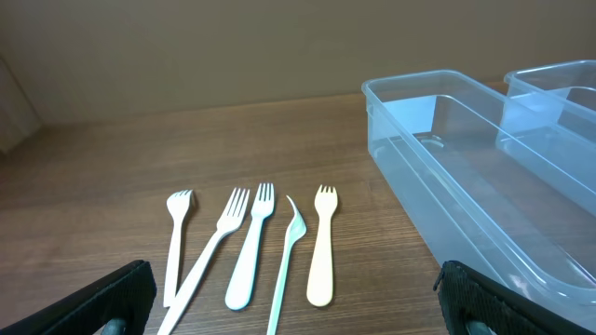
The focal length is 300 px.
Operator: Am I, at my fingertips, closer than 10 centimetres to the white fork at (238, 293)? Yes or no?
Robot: No
